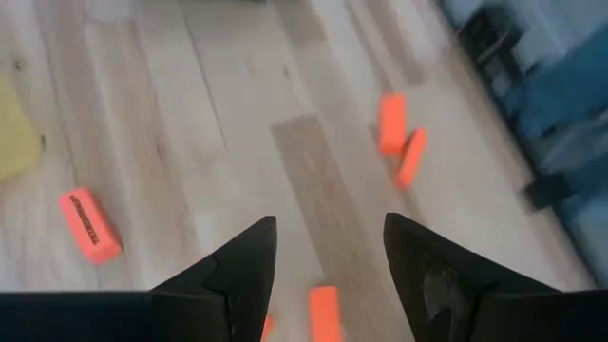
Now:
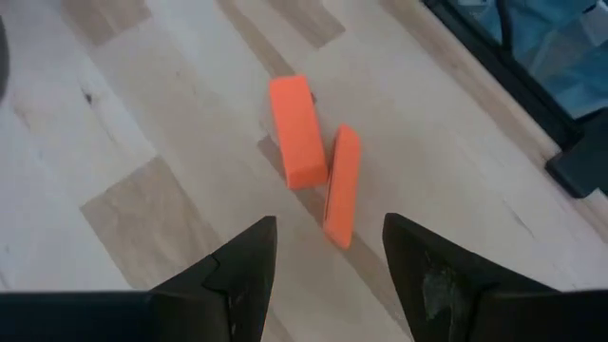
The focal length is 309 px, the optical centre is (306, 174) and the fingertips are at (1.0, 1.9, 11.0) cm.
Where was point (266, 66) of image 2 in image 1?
[380, 87]
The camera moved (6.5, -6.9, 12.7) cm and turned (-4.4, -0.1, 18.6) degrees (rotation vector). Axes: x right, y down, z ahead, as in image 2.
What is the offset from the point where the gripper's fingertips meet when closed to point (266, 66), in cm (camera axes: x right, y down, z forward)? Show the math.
Same point in image 1: (380, 87)
Lens distortion: small
Without the rotation = (380, 87) rotated by (4.4, 0.1, -18.6) degrees = (346, 41)
Disparity in x = 346 - 266 = 80 px
Pixels from centre = 346 - 306 = 40 px
Depth = (focal length * move right - pixels from centre * move ahead) / disparity = (309 * 6.5 - 40 * 12.7) / 80 = (2008.5 - 508) / 80 = 1500.5 / 80 = 18.8 cm
Right of the camera = (x - centre x) * depth / focal length = (266 - 306) * 18.8 / 309 = -2.4 cm
Down from the camera = (y - centre y) * depth / focal length = (66 - 174) * 18.8 / 309 = -6.6 cm
From the fingertips = (right, down, depth) - fingertips = (-2.4, -6.6, 18.8) - (1.0, 1.9, 11.0) = (-3.4, -8.5, 7.8) cm
Between the fingers? no
